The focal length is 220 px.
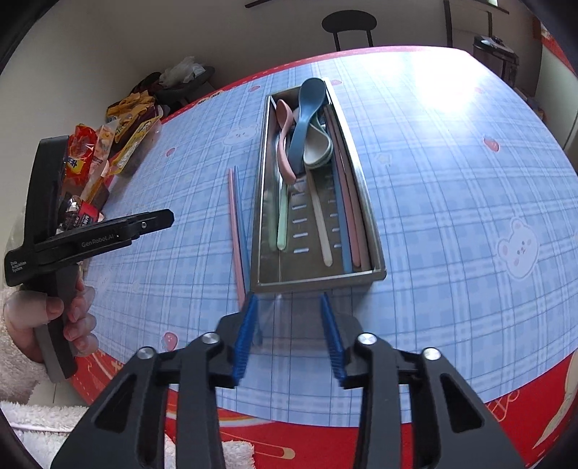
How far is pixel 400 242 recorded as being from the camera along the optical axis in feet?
0.57

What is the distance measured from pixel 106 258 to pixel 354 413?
485 mm

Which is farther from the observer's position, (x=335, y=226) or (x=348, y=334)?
(x=335, y=226)

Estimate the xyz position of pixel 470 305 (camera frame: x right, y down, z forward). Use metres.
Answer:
(0.150, 0.054, 0.130)

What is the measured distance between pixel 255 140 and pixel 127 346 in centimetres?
36.3

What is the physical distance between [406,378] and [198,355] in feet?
0.25

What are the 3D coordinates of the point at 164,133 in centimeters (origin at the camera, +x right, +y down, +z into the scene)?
(-32.6, -28.2, 47.4)

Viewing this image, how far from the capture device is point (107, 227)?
11.9cm

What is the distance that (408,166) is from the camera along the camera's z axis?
0.20 metres

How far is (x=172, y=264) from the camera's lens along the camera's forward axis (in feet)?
0.85

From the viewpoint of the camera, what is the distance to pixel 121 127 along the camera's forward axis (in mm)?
673

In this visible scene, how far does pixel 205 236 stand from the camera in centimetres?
25.8

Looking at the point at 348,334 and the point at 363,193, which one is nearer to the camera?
the point at 348,334

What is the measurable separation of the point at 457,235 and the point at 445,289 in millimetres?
51

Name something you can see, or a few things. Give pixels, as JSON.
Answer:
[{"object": "pale wall", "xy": [108, 47]}, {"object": "round black stool", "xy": [349, 22]}]

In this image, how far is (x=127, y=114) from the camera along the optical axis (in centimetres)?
70.9

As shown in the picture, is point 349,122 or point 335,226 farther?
point 349,122

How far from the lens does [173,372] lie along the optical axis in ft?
0.20
